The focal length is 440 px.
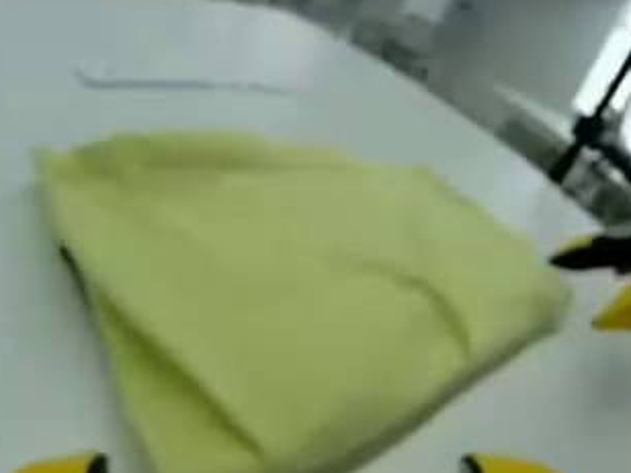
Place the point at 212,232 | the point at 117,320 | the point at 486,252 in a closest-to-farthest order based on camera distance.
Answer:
1. the point at 117,320
2. the point at 212,232
3. the point at 486,252

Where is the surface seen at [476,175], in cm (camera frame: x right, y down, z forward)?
(21.3, -8.4, 54.7)

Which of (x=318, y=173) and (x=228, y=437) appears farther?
(x=318, y=173)

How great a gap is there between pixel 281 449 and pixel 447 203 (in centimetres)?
30.0

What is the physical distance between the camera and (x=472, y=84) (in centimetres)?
482.9

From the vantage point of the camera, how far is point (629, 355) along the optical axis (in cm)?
34.5

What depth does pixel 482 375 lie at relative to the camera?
0.758 ft

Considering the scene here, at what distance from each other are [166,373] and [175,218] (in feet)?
0.319

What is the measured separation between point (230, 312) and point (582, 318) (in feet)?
1.150

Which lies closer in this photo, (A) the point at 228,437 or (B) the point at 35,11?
(A) the point at 228,437

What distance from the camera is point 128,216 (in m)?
0.199

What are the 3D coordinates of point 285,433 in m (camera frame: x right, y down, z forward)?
(-0.009, 0.065, 0.135)

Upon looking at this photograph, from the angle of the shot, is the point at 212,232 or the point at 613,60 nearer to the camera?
the point at 212,232

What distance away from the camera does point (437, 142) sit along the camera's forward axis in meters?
0.585

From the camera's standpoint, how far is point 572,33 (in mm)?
3894

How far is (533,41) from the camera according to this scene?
420.8 centimetres

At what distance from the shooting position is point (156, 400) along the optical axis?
0.126m

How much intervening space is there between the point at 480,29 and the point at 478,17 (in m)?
0.162

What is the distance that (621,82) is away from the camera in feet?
2.462

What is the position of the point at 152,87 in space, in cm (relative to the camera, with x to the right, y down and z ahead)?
(-15.2, -14.6, 38.0)

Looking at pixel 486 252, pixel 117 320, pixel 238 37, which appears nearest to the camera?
pixel 117 320

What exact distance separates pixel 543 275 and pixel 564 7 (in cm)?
517.0

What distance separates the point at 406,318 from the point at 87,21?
1.896 feet
